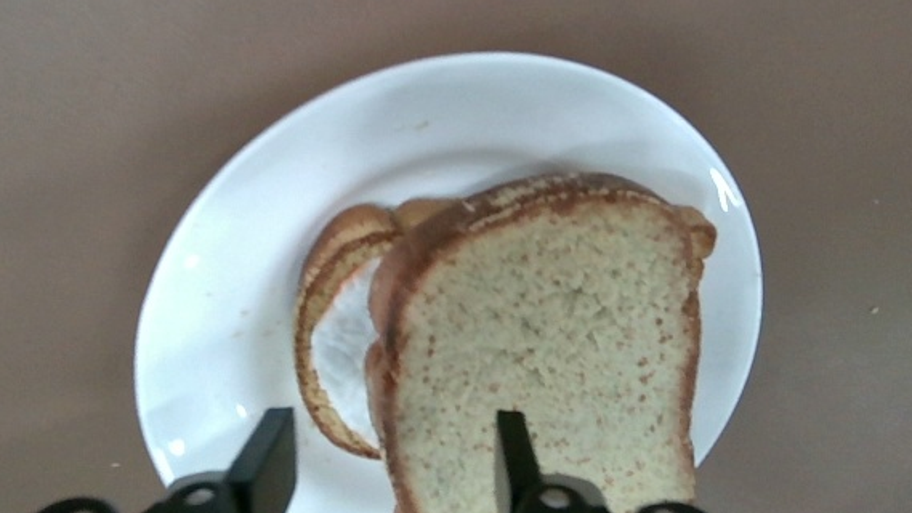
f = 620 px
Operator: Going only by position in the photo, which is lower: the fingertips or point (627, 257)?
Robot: the fingertips
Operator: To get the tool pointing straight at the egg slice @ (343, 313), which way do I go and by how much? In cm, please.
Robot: 2.0 centimetres left and 2.5 centimetres up
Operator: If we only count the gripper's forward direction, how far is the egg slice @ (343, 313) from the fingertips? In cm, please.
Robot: 3.9 centimetres
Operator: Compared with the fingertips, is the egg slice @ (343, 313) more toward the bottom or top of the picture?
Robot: top
